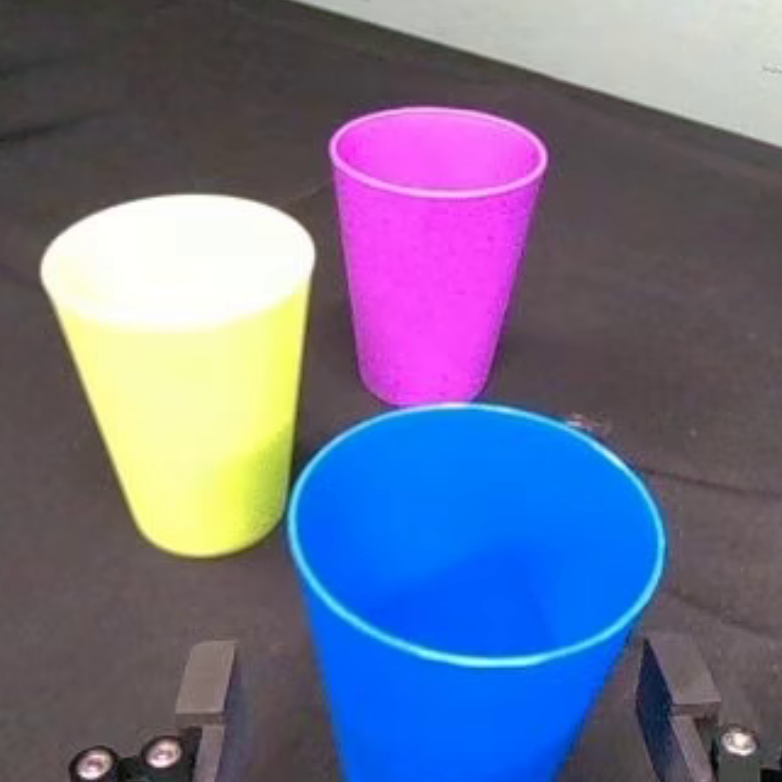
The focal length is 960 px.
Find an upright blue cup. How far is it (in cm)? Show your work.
Location: (473, 600)
Opposite edges: (346, 779), (541, 414)
Size in pixels = √((541 − 346)² + (779 − 414)²) = 414 px
True size ≈ 8.4 cm
Depth = focal length × true size ÷ size in pixels = 960 × 8.4 ÷ 414 = 19.5 cm
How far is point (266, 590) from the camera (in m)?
0.258
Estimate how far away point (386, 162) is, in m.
0.306
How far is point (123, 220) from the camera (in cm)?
24.4
